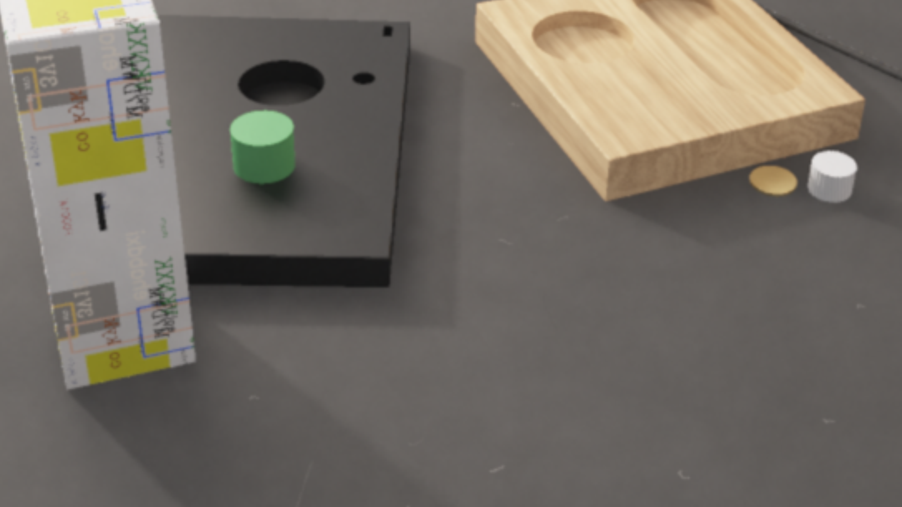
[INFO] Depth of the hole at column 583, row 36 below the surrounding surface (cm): 1
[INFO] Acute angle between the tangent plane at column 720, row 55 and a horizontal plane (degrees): 0
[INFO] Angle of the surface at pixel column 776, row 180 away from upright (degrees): 90
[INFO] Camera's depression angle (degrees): 39
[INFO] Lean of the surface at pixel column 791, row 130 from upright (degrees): 0
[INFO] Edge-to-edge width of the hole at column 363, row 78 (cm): 1
